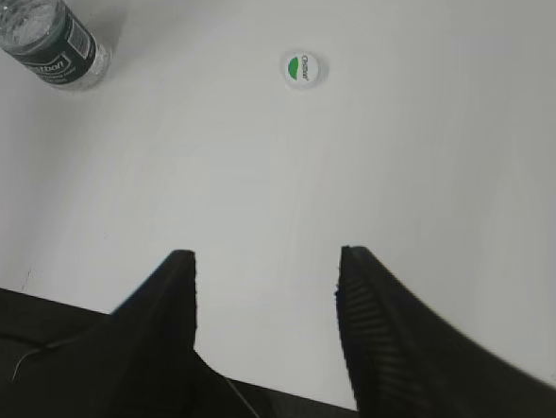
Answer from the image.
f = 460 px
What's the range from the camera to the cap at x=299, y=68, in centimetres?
40.5 centimetres
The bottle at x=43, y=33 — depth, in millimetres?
328 millimetres
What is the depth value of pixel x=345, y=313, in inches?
4.4 inches
